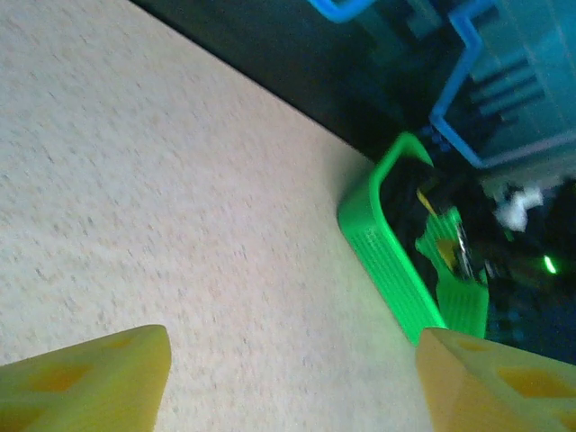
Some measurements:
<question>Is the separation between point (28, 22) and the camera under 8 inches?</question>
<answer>No</answer>
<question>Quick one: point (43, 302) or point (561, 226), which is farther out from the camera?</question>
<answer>Point (561, 226) is the more distant one.</answer>
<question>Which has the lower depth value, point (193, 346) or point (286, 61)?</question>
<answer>It's point (193, 346).</answer>
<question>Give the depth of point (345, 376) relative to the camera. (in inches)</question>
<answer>Point (345, 376) sits about 19.2 inches away.</answer>
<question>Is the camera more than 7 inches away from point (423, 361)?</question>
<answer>No</answer>
